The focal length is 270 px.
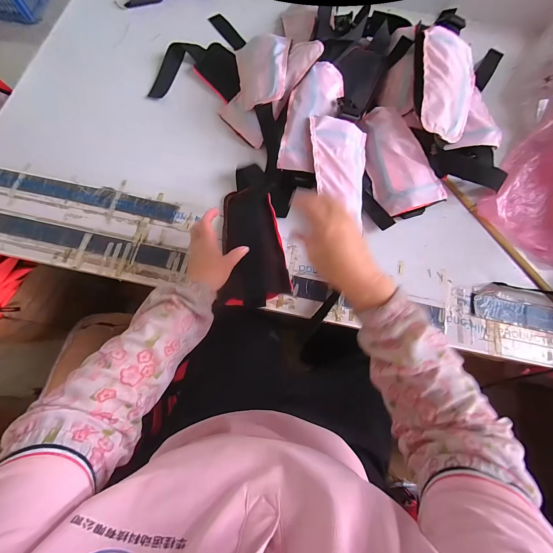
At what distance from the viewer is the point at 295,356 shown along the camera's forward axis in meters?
0.57

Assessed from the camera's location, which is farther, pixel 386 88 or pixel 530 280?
pixel 386 88

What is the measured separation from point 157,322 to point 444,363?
33.8cm

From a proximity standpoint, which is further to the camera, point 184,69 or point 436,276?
point 184,69

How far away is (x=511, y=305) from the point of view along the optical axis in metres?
0.50

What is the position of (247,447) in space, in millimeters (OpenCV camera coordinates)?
(-31, 186, 289)

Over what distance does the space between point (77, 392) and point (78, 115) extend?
603 millimetres

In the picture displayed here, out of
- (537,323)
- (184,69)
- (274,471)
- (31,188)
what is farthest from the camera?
(184,69)

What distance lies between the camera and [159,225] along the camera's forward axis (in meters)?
0.53

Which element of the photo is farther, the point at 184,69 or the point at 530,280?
the point at 184,69

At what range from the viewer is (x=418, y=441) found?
0.949 ft

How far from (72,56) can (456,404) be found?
1007 millimetres

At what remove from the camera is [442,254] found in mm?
523

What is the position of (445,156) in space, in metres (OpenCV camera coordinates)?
(0.344, -0.244, 0.541)

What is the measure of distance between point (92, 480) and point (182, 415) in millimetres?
278

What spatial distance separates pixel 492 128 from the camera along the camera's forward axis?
1.802 feet

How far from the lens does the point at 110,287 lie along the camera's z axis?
1025mm

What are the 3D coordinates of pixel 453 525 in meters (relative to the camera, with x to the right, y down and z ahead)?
(0.131, 0.184, 0.197)

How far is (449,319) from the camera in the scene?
1.622ft

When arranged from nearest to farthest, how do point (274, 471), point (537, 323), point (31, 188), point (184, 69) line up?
point (274, 471) → point (537, 323) → point (31, 188) → point (184, 69)

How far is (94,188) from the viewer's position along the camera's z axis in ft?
1.82

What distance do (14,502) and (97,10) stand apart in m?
1.04
